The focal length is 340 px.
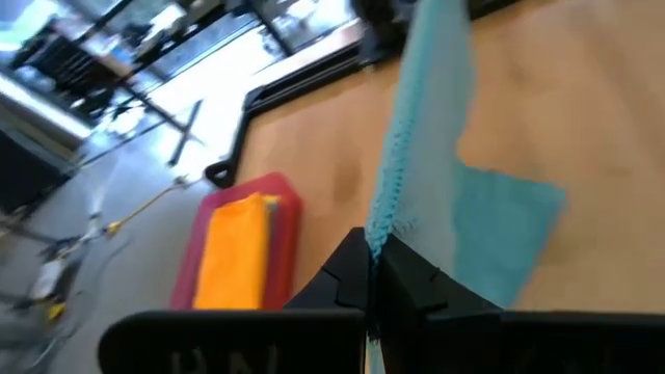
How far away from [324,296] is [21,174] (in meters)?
5.461

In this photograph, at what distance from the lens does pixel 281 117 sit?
73.2cm

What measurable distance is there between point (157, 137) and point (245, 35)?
1412 mm

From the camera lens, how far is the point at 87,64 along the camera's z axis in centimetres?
207.7

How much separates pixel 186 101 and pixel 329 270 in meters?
3.938

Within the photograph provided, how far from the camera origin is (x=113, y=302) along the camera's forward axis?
232.5 cm

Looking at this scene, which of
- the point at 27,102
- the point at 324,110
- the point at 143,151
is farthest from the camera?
the point at 27,102

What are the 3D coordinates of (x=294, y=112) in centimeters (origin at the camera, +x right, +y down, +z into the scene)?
(-8.7, -16.5, 71.4)

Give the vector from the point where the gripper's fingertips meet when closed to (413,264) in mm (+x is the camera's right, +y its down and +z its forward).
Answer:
(8, -2, -31)

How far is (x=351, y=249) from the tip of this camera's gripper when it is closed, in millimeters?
22

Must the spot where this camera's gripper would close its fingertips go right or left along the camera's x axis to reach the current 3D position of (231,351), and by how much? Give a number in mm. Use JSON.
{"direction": "left", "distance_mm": 21}

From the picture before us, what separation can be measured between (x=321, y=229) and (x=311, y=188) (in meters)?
0.088

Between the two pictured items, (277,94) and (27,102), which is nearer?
(277,94)

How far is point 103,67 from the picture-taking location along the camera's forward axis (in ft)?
6.876

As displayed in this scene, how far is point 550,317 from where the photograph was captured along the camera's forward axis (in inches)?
1.39

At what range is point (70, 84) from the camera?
2.209m

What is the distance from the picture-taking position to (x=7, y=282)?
312.3 centimetres

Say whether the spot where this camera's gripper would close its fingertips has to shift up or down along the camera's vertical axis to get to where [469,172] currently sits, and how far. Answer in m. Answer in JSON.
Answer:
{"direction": "up", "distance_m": 0.041}

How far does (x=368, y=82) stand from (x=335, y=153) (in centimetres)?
16.3

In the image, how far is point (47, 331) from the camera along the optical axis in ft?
8.335

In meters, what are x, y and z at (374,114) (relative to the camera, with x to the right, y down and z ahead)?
(0.067, -0.130, 0.580)

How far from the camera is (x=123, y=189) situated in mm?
3227

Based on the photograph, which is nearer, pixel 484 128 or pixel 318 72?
pixel 484 128

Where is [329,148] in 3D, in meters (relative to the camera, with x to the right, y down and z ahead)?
(-0.010, -0.075, 0.595)

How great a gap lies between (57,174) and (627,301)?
539.0 cm

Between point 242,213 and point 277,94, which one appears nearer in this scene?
point 242,213

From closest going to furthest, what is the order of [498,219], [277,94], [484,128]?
[498,219] → [484,128] → [277,94]
